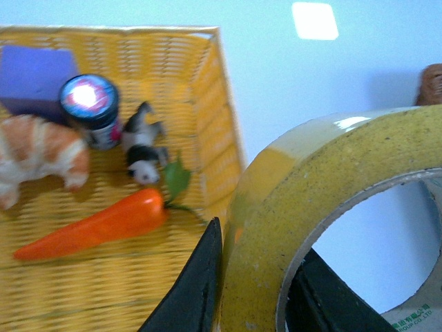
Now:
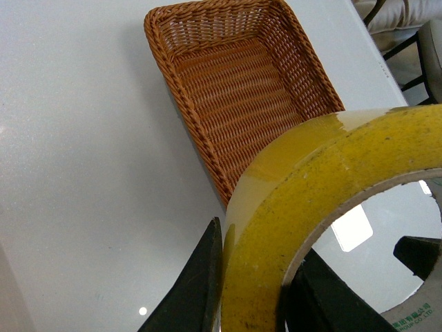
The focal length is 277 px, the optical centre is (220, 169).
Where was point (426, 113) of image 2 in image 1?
on the gripper
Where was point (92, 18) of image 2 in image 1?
[350, 62]
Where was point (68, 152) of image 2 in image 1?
hidden
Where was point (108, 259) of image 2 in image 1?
hidden
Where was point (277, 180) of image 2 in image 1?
moved
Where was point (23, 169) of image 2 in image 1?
hidden
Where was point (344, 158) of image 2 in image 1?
moved
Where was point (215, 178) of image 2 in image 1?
out of view
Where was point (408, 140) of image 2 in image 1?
moved
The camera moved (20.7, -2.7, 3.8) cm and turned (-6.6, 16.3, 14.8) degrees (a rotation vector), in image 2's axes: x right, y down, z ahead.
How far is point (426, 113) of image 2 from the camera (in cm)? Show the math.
Match in image 1: it moves with the camera, so can't triangulate
Estimated depth ≈ 6.2 cm
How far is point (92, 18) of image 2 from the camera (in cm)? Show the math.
Match in image 1: (350, 62)
Lens distortion: small
Without the rotation = (350, 62) rotated by (6.6, -16.3, -14.8) degrees = (234, 13)
Parallax in x = 234 − 92 = 142 px
Pixels from centre = 234 − 220 = 14 px
Depth = (focal length × move right − pixels from centre × move ahead) ÷ parallax = (277 × 20.7 − 14 × 3.8) ÷ 142 = (5733.9 − 53.2) ÷ 142 = 5680.7 ÷ 142 = 40.0 cm
